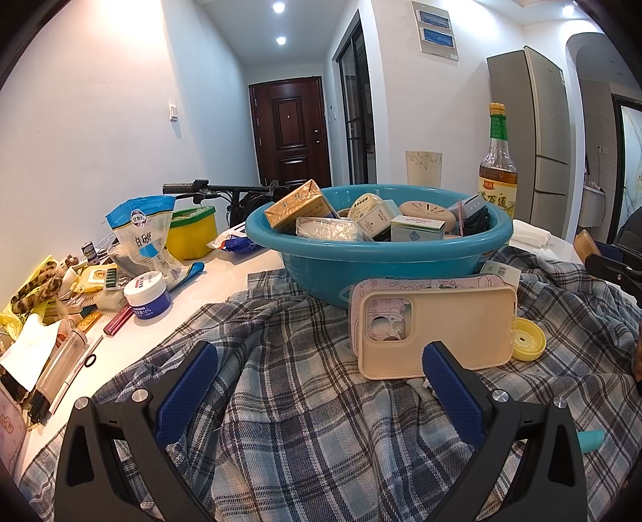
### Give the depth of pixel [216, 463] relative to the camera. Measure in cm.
11.2cm

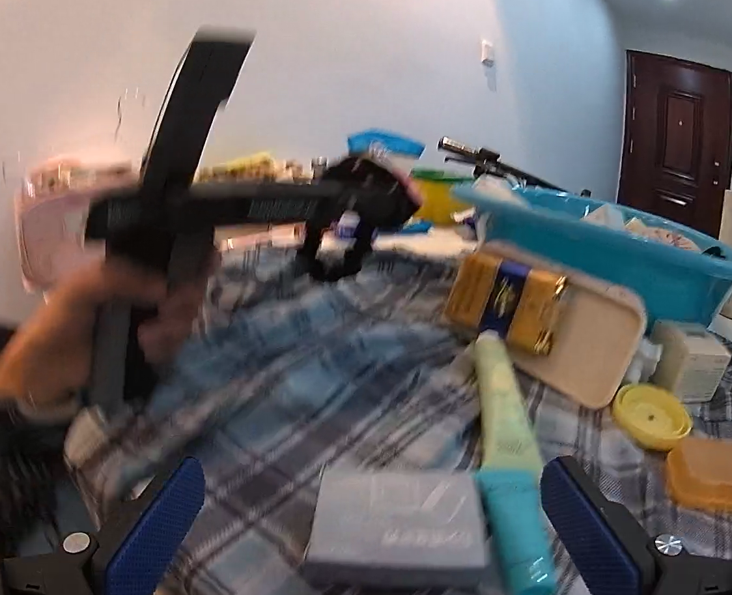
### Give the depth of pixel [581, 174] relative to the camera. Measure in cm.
249.6cm

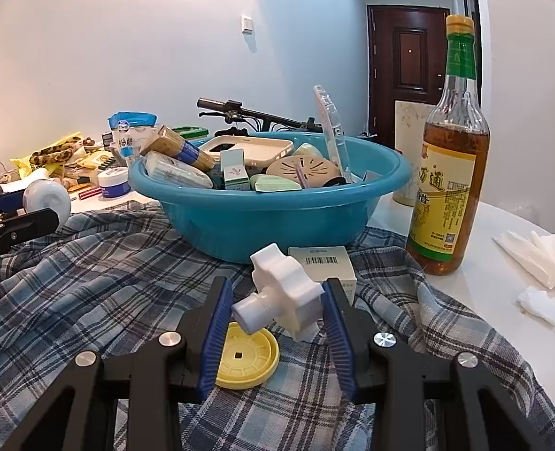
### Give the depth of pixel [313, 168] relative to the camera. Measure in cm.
32.5cm

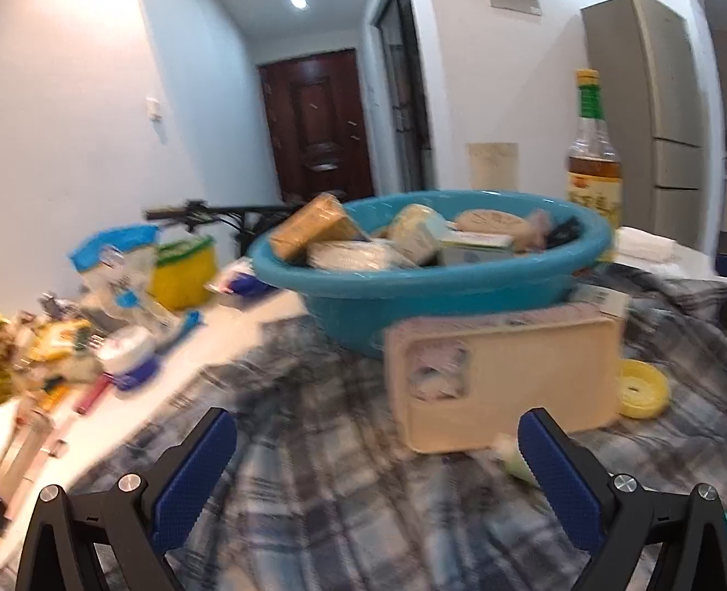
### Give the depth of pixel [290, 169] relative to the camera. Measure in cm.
387.2cm

